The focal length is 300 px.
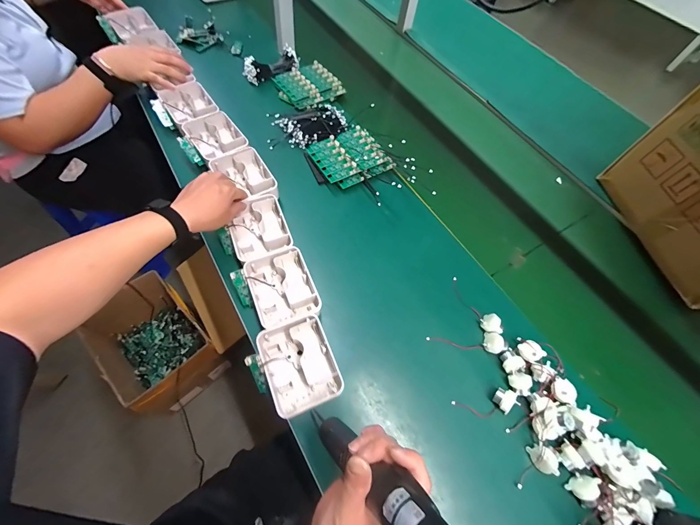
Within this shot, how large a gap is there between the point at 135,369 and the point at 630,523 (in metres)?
1.23

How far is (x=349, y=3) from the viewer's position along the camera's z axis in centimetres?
110.4

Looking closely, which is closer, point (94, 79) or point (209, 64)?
point (94, 79)

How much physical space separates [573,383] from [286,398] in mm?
452

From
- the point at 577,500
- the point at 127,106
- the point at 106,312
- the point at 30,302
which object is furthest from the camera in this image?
the point at 106,312

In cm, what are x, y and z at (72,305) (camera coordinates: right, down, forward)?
(-31.2, 4.8, 33.6)

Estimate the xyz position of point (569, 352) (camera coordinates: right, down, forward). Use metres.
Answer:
(0.403, 0.165, 0.552)

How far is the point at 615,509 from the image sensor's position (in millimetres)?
394

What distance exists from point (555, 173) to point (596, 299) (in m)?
0.34

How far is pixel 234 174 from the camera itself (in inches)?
24.93

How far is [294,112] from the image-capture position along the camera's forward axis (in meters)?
0.74

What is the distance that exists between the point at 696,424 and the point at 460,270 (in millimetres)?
445

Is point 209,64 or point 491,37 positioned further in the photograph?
point 491,37

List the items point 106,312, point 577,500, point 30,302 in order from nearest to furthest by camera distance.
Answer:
point 30,302
point 577,500
point 106,312

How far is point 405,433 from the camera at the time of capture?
1.460ft

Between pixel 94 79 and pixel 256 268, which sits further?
pixel 94 79

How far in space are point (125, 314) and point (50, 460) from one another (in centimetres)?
53.9

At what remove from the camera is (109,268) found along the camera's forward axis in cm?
37.4

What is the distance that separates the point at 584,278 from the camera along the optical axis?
2.070 ft

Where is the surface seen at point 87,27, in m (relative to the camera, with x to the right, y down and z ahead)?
(-0.766, -0.687, 0.874)

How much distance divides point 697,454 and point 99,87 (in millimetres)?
1294

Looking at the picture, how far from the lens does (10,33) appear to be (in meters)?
0.61

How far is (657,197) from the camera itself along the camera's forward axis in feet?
2.05
